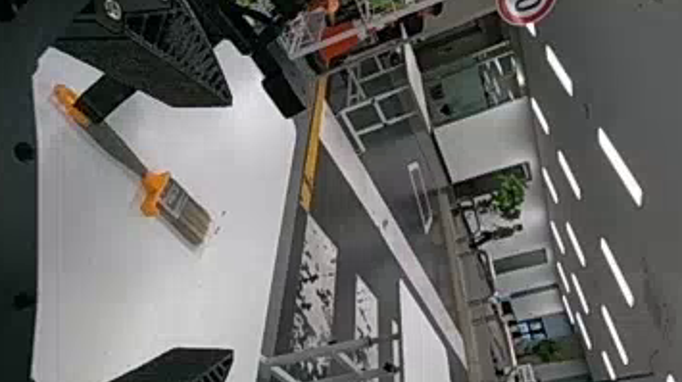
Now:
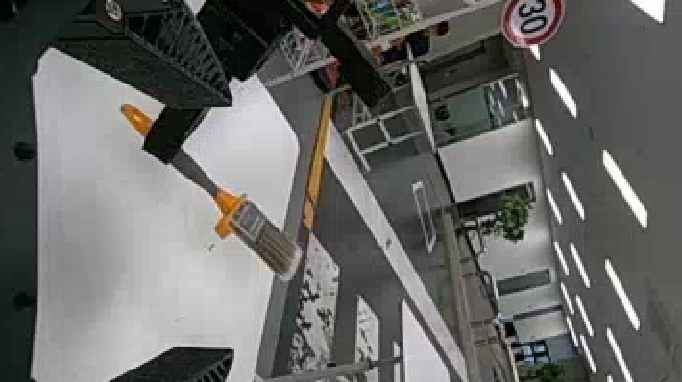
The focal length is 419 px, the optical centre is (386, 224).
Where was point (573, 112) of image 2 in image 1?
[569, 90]
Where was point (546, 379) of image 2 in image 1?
[542, 354]
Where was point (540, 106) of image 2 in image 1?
[536, 84]
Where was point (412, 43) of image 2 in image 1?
[405, 23]
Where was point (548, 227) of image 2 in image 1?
[544, 206]
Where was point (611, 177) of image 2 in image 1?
[607, 156]
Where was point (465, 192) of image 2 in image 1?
[461, 173]
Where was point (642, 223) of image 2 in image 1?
[637, 201]
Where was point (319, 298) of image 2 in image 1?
[318, 279]
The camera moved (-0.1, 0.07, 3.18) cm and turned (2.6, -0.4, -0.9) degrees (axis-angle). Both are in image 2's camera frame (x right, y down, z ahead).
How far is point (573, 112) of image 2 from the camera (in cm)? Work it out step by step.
Same point in image 1: (569, 90)
Lens distortion: small
Corrected for the turn = (569, 90) rotated by (-2.6, 0.4, 0.9) degrees = (572, 113)
Shift in x = 572 - 573 = -1 px, too small to triangulate
Estimated depth: about 636.4 cm
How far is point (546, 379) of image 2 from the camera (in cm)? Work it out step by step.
Same point in image 1: (542, 354)
Lens distortion: small
Corrected for the turn = (542, 354) rotated by (-2.6, 0.4, 0.9) degrees = (546, 378)
Shift in y = 378 - 379 = -1 px, too small to triangulate
Estimated depth: about 1232.0 cm
